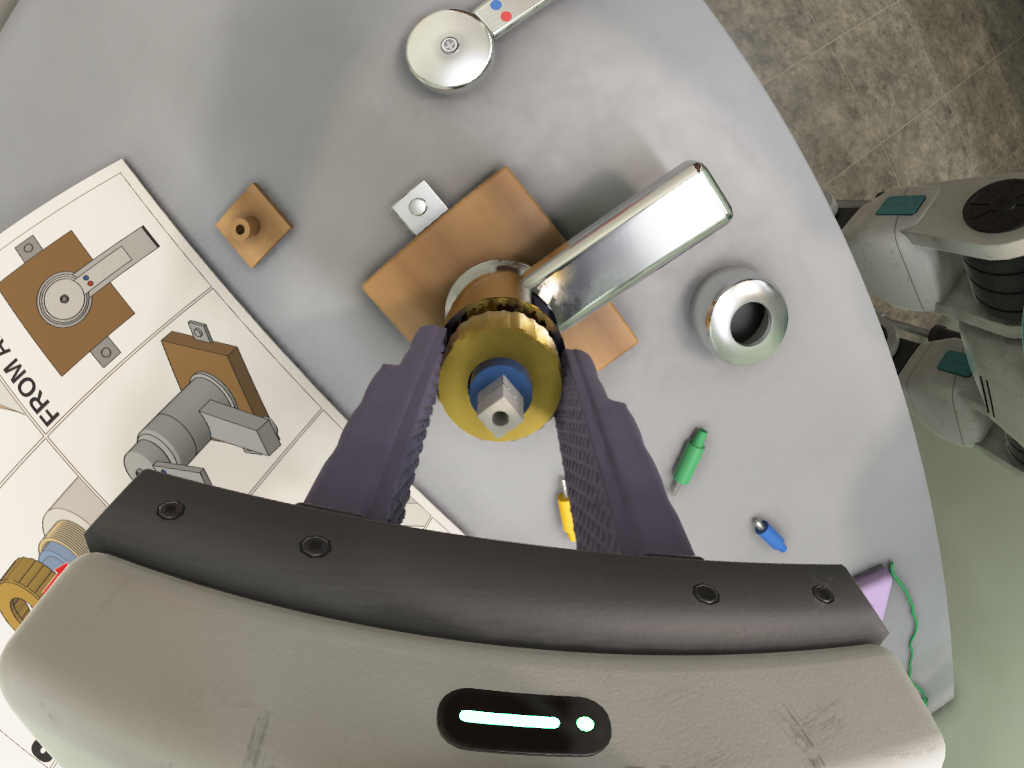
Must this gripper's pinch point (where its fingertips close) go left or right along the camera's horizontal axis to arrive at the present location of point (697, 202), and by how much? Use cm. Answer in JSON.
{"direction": "right", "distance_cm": 8.2}

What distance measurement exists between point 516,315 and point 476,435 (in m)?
0.047

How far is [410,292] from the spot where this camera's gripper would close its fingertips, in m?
0.092

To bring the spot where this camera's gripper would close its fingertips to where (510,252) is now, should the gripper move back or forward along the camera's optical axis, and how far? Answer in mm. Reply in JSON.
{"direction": "forward", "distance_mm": 58}

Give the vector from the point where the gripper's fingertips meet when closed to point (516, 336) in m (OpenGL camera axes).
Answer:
(0.006, 0.009, 0.025)

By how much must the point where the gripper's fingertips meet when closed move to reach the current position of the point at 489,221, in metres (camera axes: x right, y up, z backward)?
(-0.007, 0.075, -0.052)

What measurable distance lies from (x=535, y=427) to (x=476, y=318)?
0.046 metres

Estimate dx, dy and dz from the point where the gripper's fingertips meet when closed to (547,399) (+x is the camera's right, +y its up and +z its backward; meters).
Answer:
(0.017, -0.013, 0.015)

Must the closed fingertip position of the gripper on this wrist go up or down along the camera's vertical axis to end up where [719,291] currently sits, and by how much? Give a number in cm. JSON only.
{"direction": "up", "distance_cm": 4.2}

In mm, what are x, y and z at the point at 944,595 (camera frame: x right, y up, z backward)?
(489, -239, -425)

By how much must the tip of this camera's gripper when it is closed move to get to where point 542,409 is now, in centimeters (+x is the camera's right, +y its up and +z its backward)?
(1.6, -1.7, 1.4)

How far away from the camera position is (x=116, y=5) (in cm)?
20.8

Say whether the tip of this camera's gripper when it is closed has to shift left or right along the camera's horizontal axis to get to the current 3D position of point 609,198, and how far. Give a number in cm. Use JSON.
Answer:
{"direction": "right", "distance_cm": 5.7}

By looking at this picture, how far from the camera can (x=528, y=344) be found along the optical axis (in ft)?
0.604

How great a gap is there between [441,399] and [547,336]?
46 millimetres

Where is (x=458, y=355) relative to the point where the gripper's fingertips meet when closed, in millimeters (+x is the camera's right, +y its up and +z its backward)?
(-14, 3, 23)

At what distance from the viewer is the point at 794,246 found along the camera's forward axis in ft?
0.923

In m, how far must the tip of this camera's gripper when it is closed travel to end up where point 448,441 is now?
0.135

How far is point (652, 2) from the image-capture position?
22.7 cm

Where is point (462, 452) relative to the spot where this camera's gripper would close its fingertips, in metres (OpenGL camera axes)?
(-0.027, -0.051, -0.126)
